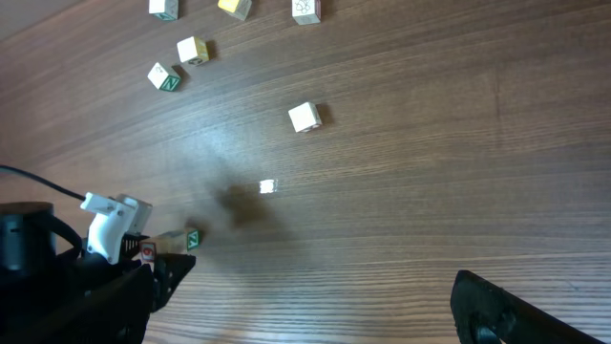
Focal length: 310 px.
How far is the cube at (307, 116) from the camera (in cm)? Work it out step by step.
Real size ≈ 3.5 cm
Endpoints: (292, 122), (317, 113)
Apparent size = √((317 - 292)² + (122 - 113)²) = 27 px
Distance = focal length × real size / apparent size = 310 × 3.5 / 27 = 40.2 cm
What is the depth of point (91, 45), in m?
0.553
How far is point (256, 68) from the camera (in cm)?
45.3
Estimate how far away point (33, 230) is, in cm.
28.4
